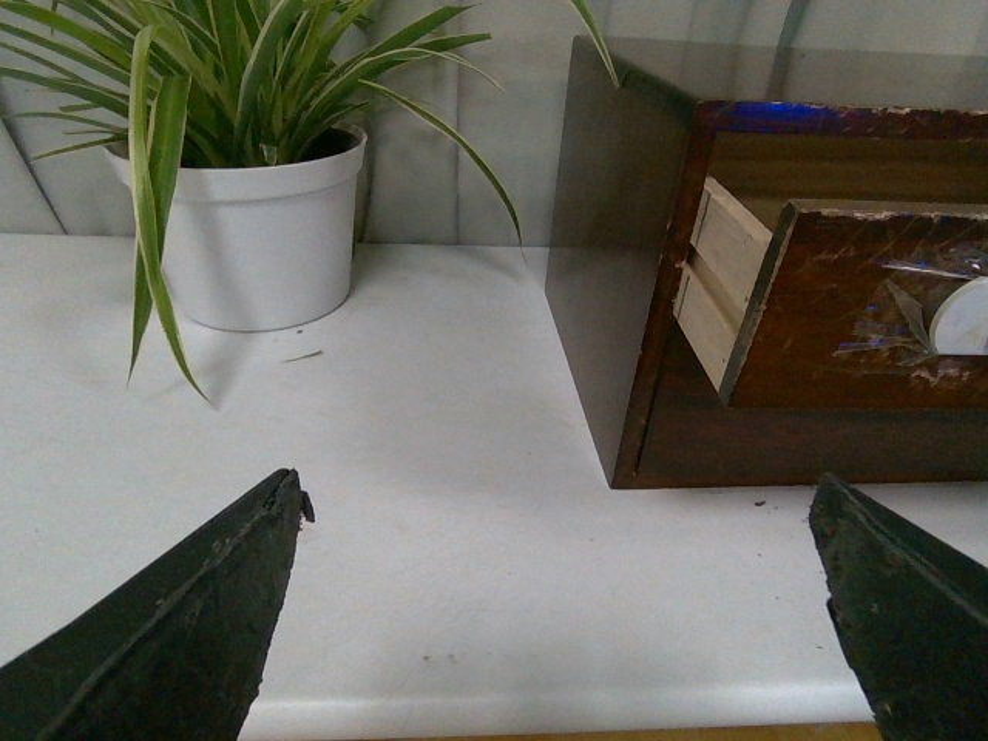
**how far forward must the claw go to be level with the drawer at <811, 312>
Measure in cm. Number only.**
9.6

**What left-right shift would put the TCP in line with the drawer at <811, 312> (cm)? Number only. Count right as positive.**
8.9

